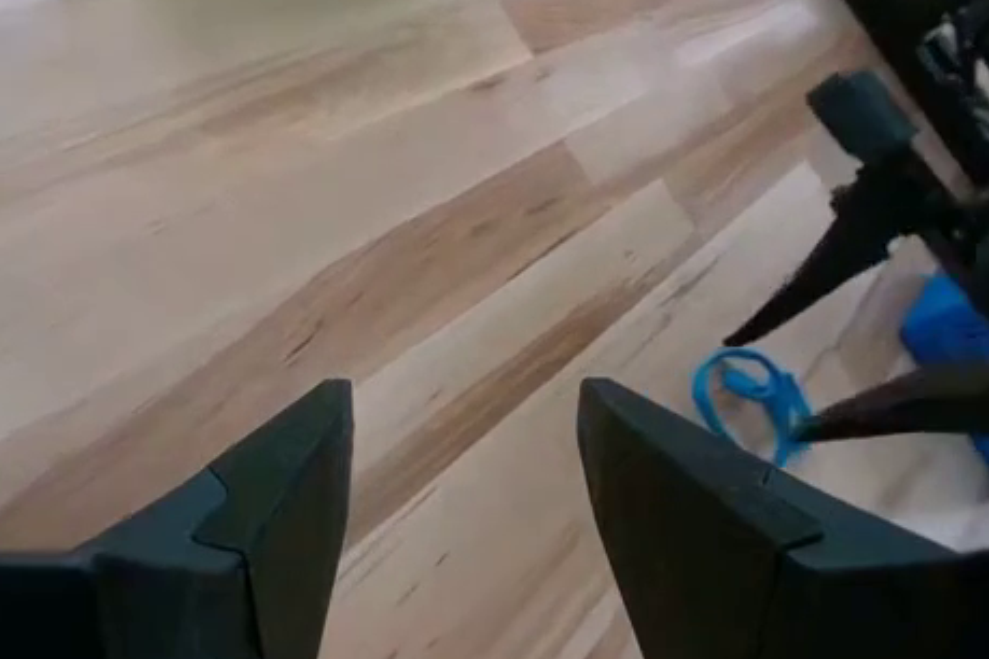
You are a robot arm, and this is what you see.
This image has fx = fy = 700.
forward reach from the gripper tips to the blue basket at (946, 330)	0.285 m
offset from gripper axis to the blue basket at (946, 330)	right 0.309 m and down 0.107 m
